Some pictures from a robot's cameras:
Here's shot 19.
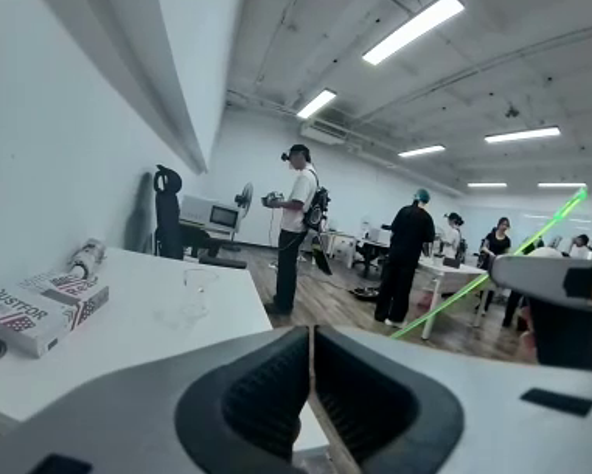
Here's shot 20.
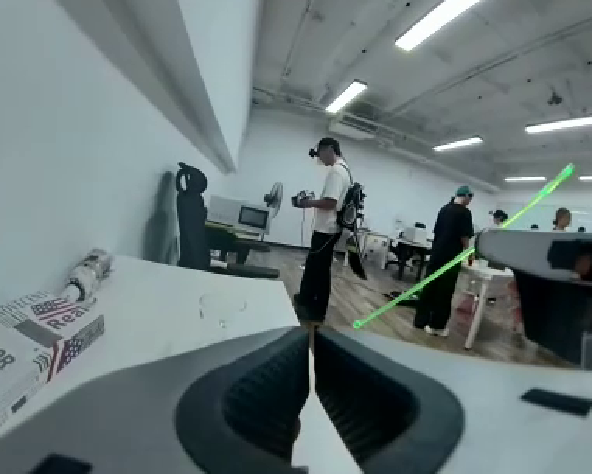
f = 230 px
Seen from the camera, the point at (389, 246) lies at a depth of 4.9 meters.
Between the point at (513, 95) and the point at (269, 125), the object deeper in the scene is the point at (269, 125).
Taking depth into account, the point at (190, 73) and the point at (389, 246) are 4.9 meters apart.
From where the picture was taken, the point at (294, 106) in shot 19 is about 4.5 meters away.
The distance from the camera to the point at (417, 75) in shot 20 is 2.9 meters.
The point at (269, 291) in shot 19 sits 2.9 meters from the camera.
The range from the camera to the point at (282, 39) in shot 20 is 2.5 meters.
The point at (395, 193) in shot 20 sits 5.2 meters from the camera.
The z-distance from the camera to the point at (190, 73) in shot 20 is 0.8 meters.
